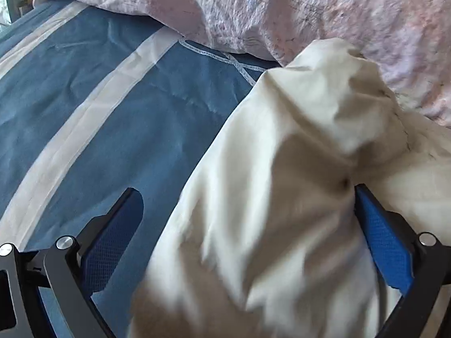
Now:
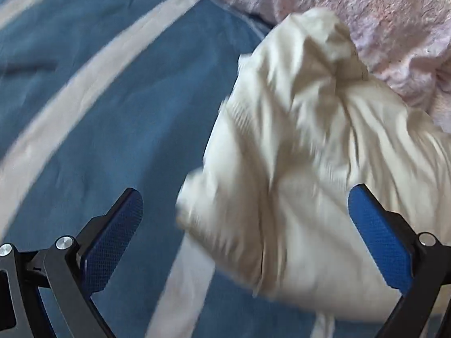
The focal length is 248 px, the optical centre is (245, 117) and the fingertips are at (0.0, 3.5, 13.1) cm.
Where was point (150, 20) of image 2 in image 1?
[92, 104]
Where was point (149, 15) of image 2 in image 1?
[92, 97]
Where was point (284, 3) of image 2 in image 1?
[277, 33]
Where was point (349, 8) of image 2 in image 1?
[375, 20]
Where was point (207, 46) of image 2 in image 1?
[169, 125]
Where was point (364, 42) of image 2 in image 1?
[405, 68]
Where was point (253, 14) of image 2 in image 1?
[242, 53]
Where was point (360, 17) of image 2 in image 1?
[393, 29]
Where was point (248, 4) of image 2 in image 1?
[230, 43]
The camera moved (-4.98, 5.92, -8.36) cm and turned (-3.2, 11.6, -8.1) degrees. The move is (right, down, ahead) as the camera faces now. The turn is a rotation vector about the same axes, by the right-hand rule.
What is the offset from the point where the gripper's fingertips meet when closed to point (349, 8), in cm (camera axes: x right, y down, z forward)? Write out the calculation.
Match in image 1: (375, 20)
Lens distortion: too large to triangulate
Depth by eye ~ 26.9 cm
Right of the camera ~ 13.0 cm
Down from the camera ~ -13.6 cm
Offset = (right, down, depth) - fingertips = (13.0, -13.6, 26.9) - (0.0, 3.5, 13.1) = (13.0, -17.1, 13.8) cm
Between the fingers? no
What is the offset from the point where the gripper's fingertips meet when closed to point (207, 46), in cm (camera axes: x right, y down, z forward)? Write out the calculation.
Match in image 1: (169, 125)
Lens distortion: small
Without the rotation = (169, 125) rotated by (3.2, -11.6, 8.1) degrees = (110, 96)
Parallax in x = 110 - 207 = -97 px
Pixels from centre = 110 - 245 = -135 px
Depth = (focal length * move right - pixels from centre * move ahead) / parallax = (248 * (-4.98) - (-135) * (-8.36)) / (-97) = (-1235.04 - 1128.6) / (-97) = -2363.64 / (-97) = 24.4 cm
Right of the camera ~ -3.9 cm
Down from the camera ~ -7.3 cm
Offset = (right, down, depth) - fingertips = (-3.9, -7.3, 24.4) - (0.0, 3.5, 13.1) = (-3.9, -10.8, 11.3) cm
Between the fingers? no
